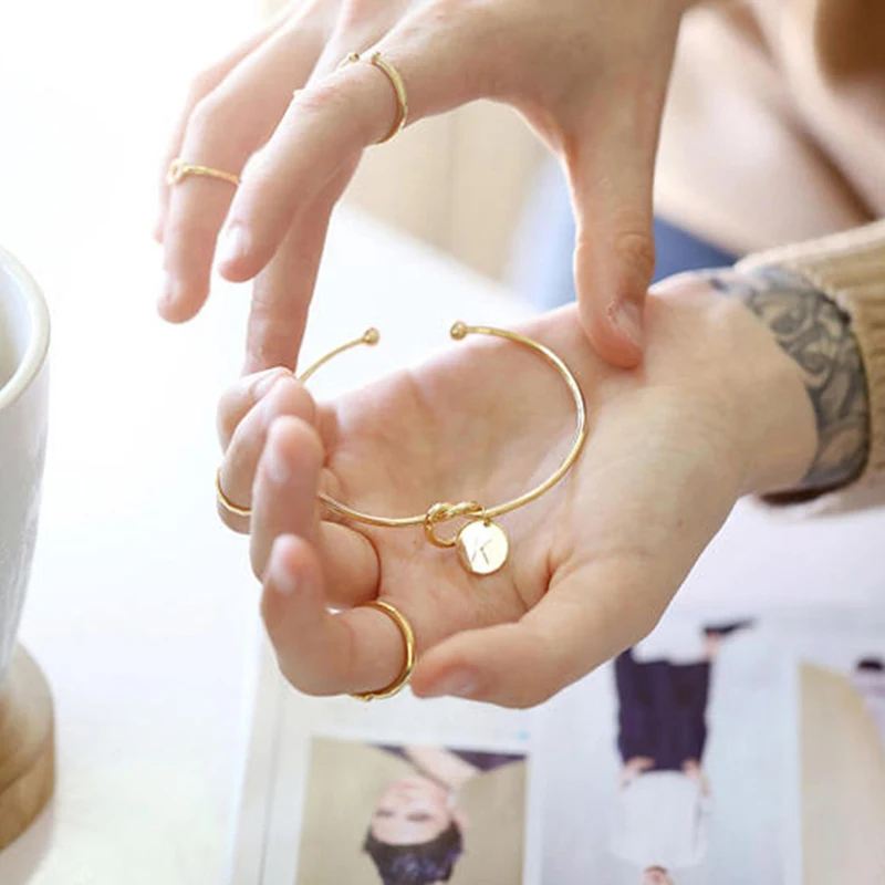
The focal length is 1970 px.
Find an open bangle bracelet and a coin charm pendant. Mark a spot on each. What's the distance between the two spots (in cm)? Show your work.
Open bangle bracelet: at (478, 519), depth ~ 45.9 cm
Coin charm pendant: at (482, 547), depth ~ 44.9 cm
Offset across the image ~ 0.6 cm
Depth offset = 45.9 - 44.9 = 1.0 cm
Total distance = sqrt(offset across the image**2 + depth offset**2) = sqrt(0.6**2 + 1.0**2) = 1.2 cm
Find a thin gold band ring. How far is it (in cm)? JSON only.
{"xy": [406, 645], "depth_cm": 40.8}
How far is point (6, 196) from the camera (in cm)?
65.5
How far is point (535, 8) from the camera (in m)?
0.50
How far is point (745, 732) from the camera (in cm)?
48.9
